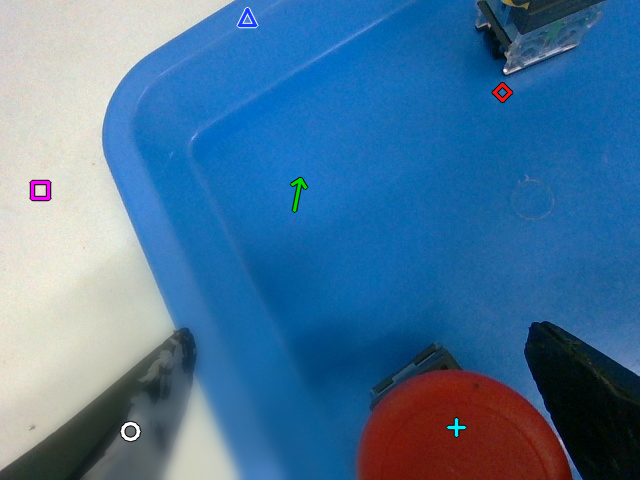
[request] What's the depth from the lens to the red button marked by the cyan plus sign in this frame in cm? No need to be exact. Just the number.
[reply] 7
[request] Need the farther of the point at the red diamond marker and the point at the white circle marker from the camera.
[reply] point at the red diamond marker
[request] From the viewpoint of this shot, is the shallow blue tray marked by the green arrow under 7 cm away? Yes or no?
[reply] No
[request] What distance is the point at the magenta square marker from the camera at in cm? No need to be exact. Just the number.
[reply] 19
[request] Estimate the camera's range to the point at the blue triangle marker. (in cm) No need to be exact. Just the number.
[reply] 16
